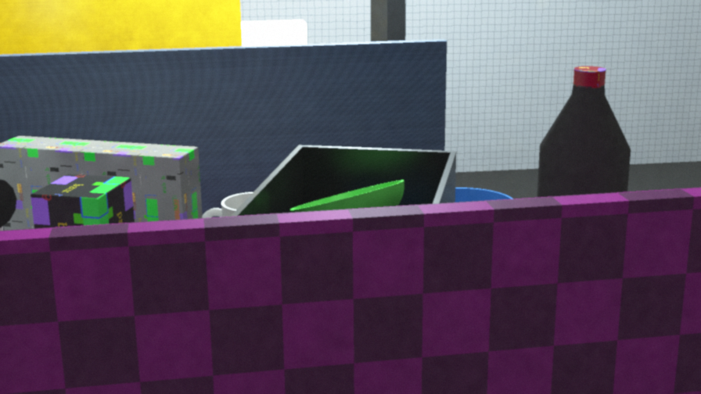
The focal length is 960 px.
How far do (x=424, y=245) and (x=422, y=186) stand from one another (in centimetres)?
54.0

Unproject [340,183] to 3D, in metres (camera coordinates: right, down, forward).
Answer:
(-0.012, -0.017, 1.214)

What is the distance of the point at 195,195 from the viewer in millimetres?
1170

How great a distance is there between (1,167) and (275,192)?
363mm

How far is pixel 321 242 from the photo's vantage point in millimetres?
645

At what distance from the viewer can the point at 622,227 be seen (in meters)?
0.679

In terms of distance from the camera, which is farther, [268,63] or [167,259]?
[268,63]

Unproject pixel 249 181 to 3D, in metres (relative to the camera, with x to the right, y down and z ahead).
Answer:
(-0.179, -0.027, 1.704)

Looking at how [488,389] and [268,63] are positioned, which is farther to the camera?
[268,63]

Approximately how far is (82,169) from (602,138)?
616mm

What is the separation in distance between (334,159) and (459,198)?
0.906ft

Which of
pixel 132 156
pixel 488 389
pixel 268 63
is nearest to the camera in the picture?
pixel 488 389

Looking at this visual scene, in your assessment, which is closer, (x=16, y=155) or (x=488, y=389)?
(x=488, y=389)

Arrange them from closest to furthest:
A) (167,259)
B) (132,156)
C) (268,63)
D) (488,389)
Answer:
(167,259), (488,389), (132,156), (268,63)

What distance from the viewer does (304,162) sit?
47.82 inches

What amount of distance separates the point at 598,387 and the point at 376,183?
0.536m

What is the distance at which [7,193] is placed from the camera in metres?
1.065

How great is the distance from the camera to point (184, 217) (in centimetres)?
114.3

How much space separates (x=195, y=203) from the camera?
1171 mm

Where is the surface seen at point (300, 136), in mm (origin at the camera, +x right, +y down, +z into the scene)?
(-88, -108, 1695)

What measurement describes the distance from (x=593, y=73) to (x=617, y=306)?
291 mm

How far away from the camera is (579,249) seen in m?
0.679

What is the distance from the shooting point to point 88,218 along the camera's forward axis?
0.902 metres
